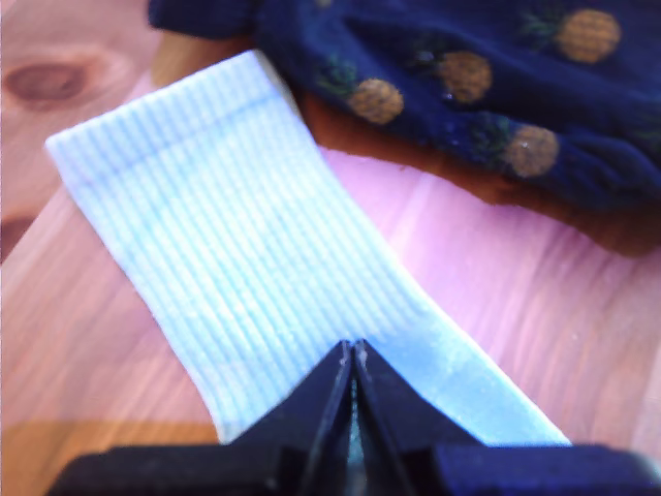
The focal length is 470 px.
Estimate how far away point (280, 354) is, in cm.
12.9
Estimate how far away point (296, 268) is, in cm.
13.6
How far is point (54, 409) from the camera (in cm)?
12.2
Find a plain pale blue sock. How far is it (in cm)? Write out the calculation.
Pixel: (248, 257)
Opposite edges: (194, 381), (379, 234)
Span in pixels = sqrt((379 - 194)**2 + (381 - 234)**2) = 236 px
Physical span ~ 6.6 cm
Depth = focal length * physical span / span in pixels = 470 * 6.6 / 236 = 13.1 cm
